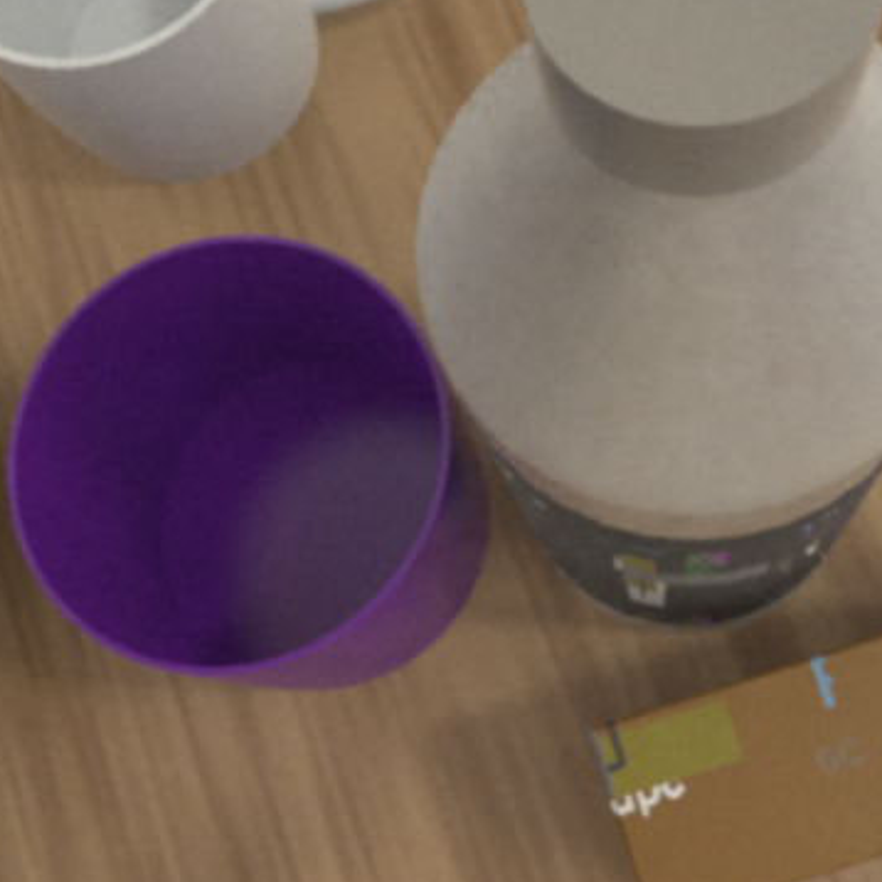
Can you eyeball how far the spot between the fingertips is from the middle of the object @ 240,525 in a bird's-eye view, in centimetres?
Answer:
8.9
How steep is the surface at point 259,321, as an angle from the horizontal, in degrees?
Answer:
88
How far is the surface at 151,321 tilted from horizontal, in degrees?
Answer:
89
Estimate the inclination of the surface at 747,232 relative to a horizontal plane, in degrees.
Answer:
60
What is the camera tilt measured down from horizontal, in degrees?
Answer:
73
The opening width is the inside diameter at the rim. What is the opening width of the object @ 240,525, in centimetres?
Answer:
7.6
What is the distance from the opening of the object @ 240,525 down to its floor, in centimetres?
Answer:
6.4
